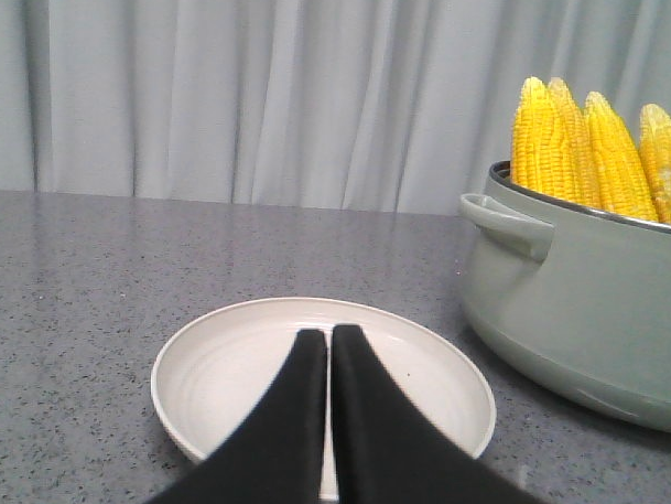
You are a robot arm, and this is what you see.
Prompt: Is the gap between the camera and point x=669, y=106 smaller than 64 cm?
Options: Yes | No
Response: No

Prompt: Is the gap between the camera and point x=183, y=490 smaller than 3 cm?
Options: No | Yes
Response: No

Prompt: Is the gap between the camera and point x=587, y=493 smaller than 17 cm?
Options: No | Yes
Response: No

